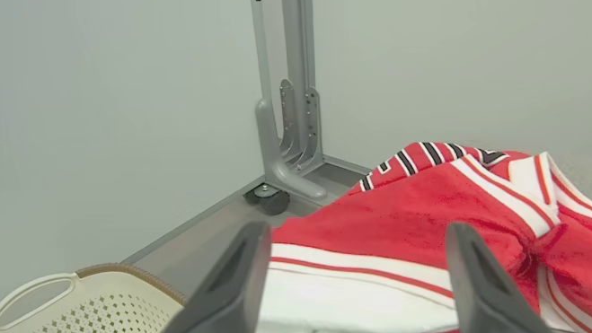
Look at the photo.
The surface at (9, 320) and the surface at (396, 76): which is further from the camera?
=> The surface at (396, 76)
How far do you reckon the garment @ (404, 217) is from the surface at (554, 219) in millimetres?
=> 81 mm
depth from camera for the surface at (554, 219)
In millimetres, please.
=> 223 mm
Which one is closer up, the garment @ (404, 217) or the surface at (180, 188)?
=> The garment @ (404, 217)
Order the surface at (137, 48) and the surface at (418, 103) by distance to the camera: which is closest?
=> The surface at (137, 48)
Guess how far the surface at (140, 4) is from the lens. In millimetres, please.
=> 668 mm
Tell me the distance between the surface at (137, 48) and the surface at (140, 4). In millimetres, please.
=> 61 mm
